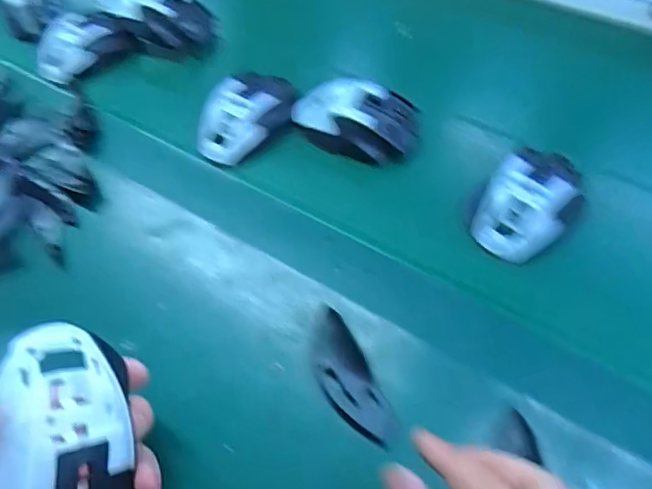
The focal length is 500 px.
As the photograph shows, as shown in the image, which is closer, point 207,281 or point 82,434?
point 82,434

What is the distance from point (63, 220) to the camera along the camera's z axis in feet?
1.459

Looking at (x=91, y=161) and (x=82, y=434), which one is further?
(x=91, y=161)

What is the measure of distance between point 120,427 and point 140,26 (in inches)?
18.27

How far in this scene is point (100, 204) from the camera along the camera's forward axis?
1.479 feet

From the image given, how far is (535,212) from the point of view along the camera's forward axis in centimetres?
39.9

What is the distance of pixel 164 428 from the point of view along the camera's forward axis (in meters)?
0.348

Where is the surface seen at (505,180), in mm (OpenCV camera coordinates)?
(147, -52, 411)

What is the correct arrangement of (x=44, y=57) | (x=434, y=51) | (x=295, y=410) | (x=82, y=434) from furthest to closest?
(x=434, y=51)
(x=44, y=57)
(x=295, y=410)
(x=82, y=434)

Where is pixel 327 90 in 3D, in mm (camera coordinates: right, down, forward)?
(2, -149, 486)

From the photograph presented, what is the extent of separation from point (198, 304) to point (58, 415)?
15.8 centimetres

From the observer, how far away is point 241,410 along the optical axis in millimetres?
349

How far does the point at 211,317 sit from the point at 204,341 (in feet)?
0.064

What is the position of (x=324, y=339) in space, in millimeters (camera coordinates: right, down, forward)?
(-1, 68, 363)

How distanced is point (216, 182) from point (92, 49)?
0.241 meters

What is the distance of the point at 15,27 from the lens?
603mm

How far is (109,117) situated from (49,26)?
192 mm

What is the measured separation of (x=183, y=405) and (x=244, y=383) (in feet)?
0.151

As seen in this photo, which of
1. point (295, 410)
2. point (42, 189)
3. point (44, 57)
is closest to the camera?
point (295, 410)

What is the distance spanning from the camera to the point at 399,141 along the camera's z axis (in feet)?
1.533

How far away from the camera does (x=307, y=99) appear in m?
0.498

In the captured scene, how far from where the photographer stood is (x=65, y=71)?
0.546 metres

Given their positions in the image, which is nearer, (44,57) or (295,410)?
(295,410)
